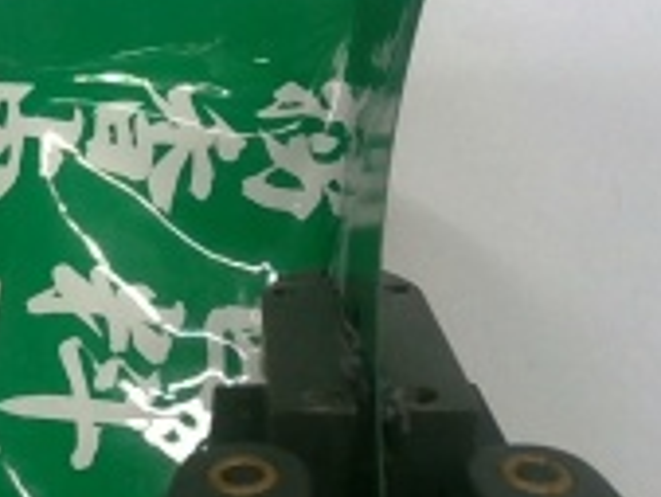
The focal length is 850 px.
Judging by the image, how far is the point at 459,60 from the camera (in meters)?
0.191

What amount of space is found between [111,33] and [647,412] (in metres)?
0.126

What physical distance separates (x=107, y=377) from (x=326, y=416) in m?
0.061

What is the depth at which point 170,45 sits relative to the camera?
0.566 feet

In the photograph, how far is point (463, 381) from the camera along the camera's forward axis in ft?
0.282

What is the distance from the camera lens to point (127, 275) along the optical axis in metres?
0.145

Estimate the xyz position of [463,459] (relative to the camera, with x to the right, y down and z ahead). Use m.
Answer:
(0.012, 0.020, 0.080)

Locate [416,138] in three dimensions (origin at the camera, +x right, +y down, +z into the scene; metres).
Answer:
(0.017, -0.023, 0.181)

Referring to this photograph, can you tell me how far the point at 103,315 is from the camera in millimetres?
138

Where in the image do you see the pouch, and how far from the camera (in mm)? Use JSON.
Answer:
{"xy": [80, 248], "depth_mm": 145}

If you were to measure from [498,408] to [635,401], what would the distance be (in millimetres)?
25

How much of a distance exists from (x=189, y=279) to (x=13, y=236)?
33 mm

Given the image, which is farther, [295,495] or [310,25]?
[310,25]

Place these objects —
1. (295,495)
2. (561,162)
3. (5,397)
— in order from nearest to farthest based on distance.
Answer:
(295,495), (5,397), (561,162)

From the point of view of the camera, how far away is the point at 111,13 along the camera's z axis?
17.3 cm

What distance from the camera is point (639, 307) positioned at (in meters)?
0.165

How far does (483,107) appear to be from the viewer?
0.185m
